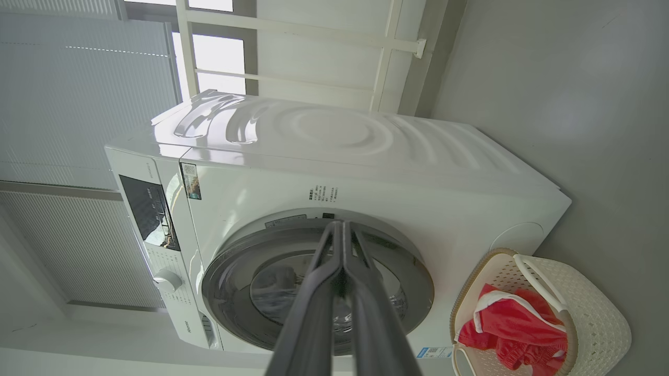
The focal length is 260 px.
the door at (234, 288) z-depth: 48.8 centimeters
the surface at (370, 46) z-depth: 105.0 centimeters
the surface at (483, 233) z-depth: 45.6 centimeters
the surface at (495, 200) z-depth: 41.6 centimeters
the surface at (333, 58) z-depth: 111.3 centimeters
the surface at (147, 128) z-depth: 44.1 centimeters
